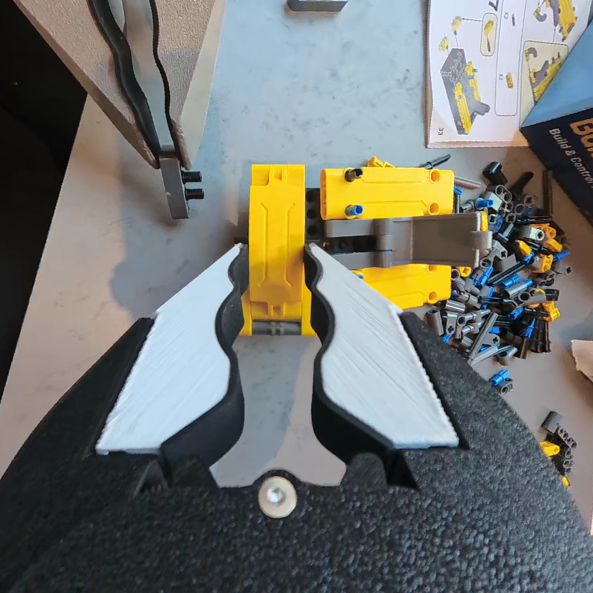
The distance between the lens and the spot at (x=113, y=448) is 62 millimetres.
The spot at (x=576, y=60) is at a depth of 214 millimetres.
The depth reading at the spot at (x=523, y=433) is 69 millimetres.
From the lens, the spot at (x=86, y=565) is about 45 millimetres away.
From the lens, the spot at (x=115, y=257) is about 156 millimetres away.
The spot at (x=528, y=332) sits 256 millimetres from the camera.
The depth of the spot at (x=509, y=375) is 266 millimetres.
